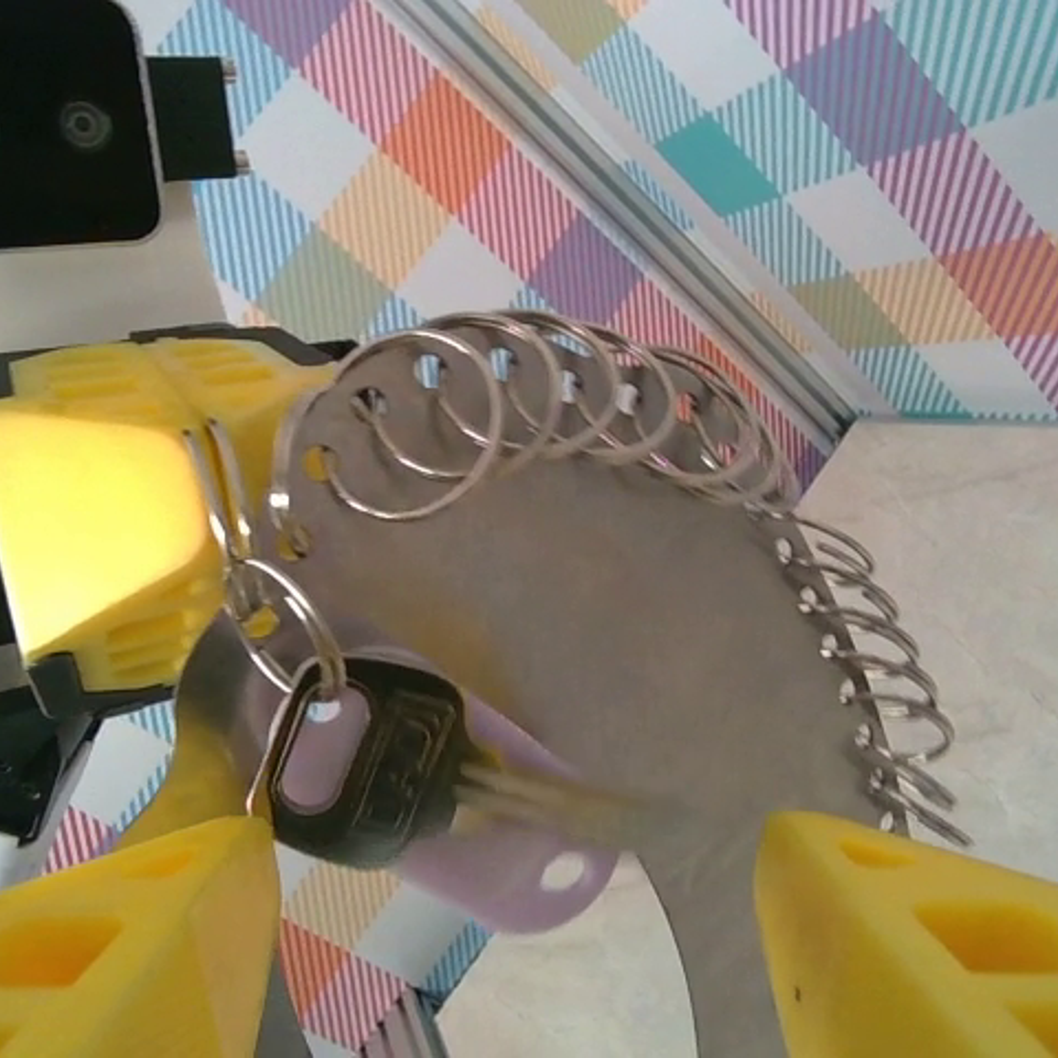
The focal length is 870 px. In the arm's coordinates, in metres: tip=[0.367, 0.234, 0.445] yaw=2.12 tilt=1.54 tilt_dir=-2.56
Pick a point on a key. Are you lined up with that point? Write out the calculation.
Key: pixel (366, 763)
Where the gripper would land if lowered vertically: right of the image
Offset right in the image ≈ -0.007 m
Offset up in the image ≈ 0.008 m
Image right, in the arm's axes = (cos(yaw), sin(yaw)) = (cos(2.12), sin(2.12)) = (-0.522, 0.853)
Image up, in the arm's axes = (-sin(yaw), cos(yaw)) = (-0.853, -0.522)
Move = offset right · image right + offset up · image up = -0.007 · (-0.522, 0.853) + 0.008 · (-0.853, -0.522) = (-0.003, -0.010) m
Target = tip + move = (0.367, 0.234) + (-0.003, -0.010) = (0.364, 0.224) m
Distance to move = √((-0.003)² + (-0.010)²) = 0.010 m
Lined up (within 0.02 m)? 0.010 < 0.02, so yes
